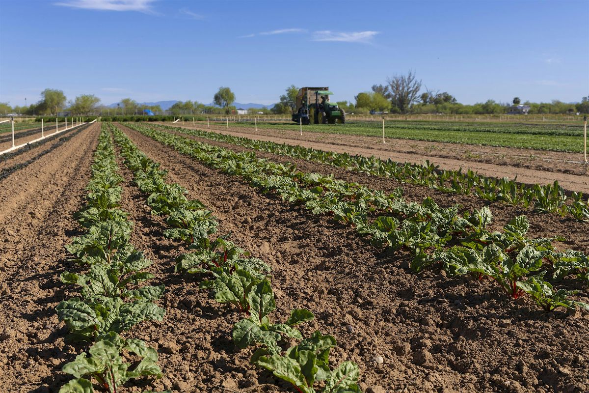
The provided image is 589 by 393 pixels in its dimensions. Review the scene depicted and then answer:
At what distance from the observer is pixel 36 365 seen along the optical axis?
3.55m

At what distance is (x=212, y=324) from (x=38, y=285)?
6.91 ft

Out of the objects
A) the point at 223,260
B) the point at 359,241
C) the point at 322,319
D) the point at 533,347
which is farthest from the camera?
the point at 359,241

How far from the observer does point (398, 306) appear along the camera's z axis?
4746 millimetres

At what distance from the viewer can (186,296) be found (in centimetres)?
480

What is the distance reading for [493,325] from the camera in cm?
415

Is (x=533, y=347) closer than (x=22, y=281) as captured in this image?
Yes

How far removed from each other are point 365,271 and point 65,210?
19.0 feet

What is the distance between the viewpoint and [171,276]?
17.5ft

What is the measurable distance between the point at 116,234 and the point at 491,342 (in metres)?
4.34

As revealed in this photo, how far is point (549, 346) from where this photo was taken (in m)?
3.79

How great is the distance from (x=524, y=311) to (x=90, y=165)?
1400cm

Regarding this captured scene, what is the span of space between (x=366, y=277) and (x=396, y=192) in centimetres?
360

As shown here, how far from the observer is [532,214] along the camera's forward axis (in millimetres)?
7906

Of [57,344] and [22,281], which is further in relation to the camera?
[22,281]

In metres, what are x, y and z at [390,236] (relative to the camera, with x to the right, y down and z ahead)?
(1.18, 0.49, 5.91)

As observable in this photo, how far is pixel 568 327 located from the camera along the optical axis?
157 inches

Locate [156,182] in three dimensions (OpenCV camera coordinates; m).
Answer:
(-2.85, -0.28, 9.95)

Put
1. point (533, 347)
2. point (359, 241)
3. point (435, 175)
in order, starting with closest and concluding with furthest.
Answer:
point (533, 347) < point (359, 241) < point (435, 175)

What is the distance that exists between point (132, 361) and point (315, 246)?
342 centimetres

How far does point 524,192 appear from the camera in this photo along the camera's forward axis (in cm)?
859

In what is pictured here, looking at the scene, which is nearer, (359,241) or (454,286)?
(454,286)

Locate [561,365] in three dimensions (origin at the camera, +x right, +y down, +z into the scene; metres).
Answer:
(1.97, 1.24, 3.54)
